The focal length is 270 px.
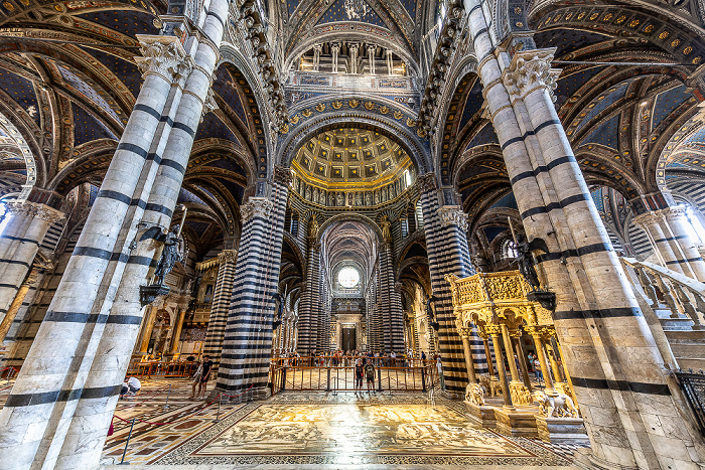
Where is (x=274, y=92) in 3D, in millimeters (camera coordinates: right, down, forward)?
(-3407, -6242, 11641)

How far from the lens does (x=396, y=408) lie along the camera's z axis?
7.31 metres

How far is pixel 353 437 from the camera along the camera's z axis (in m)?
4.87

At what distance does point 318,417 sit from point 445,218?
8.59m

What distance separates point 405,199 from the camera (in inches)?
801

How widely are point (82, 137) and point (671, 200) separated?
2790 centimetres

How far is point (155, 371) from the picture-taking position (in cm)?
1636

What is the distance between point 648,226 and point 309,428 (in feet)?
55.4

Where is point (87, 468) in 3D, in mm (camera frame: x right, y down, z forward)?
(-3117, 2745, 3133)

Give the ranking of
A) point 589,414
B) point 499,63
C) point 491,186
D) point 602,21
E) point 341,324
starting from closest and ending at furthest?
point 589,414 < point 499,63 < point 602,21 < point 491,186 < point 341,324

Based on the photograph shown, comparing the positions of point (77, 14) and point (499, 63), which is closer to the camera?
point (499, 63)

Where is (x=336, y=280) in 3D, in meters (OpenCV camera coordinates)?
(-2.38, 6.90, 40.62)

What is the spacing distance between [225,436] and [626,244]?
81.5 feet

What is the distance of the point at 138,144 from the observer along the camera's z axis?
14.4 ft

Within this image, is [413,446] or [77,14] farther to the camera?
[77,14]

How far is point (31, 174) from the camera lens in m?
12.3

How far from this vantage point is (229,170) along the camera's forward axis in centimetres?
1443

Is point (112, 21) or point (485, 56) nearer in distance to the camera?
point (485, 56)

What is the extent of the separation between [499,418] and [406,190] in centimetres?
1589

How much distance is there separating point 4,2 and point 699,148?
27699 mm

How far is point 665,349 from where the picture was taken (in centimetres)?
344

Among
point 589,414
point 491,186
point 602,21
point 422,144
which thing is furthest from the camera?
point 491,186

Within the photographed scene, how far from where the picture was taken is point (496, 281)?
274 inches
